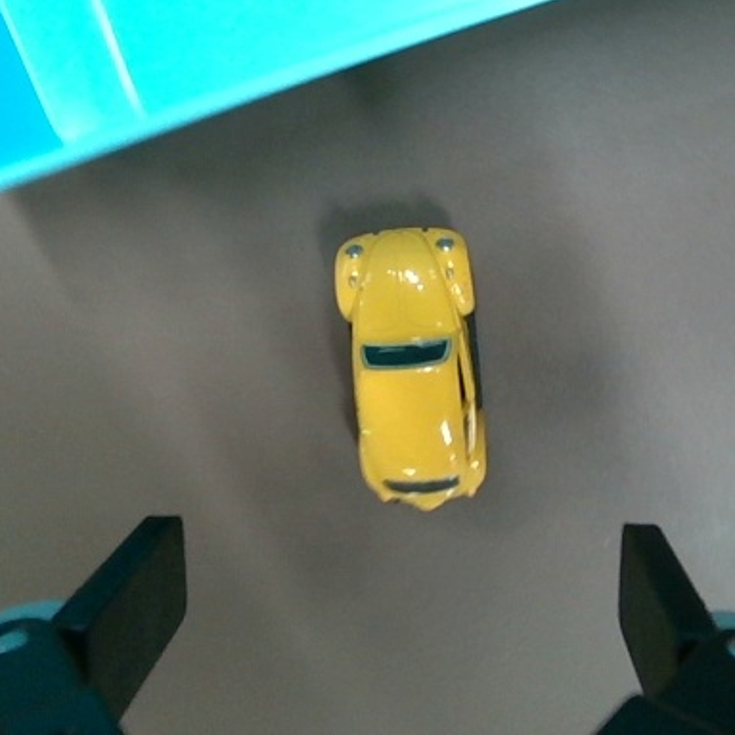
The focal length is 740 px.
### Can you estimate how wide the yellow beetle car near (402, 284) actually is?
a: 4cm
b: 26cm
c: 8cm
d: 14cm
a

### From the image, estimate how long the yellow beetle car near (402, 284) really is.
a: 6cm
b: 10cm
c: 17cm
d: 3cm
b

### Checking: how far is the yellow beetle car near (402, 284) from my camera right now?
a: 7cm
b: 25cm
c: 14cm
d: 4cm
b

